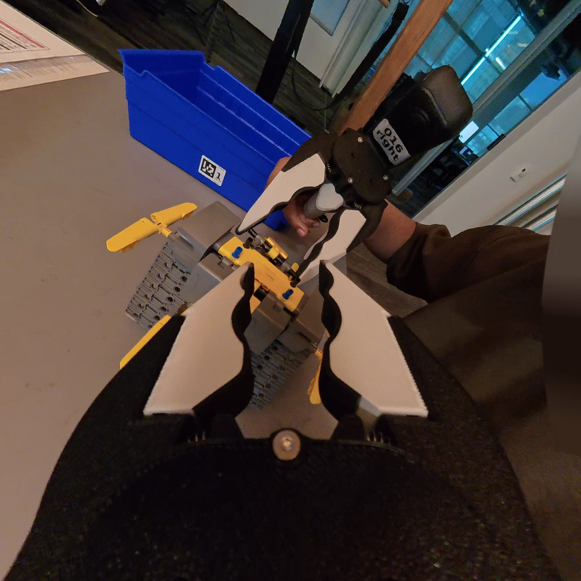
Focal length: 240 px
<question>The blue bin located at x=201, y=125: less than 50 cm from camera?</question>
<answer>yes</answer>
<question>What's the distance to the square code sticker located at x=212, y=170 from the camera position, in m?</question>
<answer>0.381 m</answer>
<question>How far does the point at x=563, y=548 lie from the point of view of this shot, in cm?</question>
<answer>17.7 cm</answer>
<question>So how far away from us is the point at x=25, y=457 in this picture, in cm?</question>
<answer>15.9 cm</answer>
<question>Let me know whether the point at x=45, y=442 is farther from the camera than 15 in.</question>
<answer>no</answer>
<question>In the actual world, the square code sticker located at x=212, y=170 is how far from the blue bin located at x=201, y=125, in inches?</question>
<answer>2.4 in</answer>
